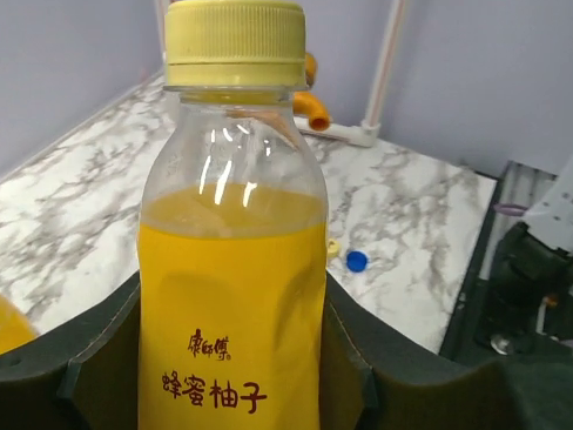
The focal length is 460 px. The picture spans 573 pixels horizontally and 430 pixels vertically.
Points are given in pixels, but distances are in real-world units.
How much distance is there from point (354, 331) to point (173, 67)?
0.064 metres

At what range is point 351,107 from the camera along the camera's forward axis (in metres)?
0.915

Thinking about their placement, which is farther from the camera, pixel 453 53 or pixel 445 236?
pixel 453 53

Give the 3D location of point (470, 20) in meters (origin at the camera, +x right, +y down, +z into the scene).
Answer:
(0.288, -0.305, 0.740)

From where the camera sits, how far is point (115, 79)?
90.9 cm

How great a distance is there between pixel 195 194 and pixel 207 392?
0.041 metres

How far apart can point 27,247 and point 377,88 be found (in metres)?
0.604

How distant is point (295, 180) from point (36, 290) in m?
0.604

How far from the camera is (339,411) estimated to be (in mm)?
83

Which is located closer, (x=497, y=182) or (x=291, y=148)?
(x=291, y=148)

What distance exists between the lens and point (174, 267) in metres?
0.091

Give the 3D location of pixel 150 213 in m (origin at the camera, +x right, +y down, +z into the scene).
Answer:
(-0.029, 0.000, 0.097)

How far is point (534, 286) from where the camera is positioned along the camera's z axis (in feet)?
1.901

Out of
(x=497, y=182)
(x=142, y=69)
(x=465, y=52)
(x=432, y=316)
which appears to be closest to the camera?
(x=432, y=316)

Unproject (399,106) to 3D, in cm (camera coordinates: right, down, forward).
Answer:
(21.4, -20.7, 89.2)

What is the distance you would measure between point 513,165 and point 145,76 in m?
0.761

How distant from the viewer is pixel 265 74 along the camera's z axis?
0.089 m

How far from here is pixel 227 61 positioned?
86 millimetres

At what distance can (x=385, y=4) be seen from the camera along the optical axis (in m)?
0.765

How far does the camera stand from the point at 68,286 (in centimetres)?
60.1

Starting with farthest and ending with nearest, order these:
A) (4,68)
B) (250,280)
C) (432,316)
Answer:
(4,68), (432,316), (250,280)

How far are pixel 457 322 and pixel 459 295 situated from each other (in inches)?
1.82

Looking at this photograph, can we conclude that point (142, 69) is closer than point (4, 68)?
No
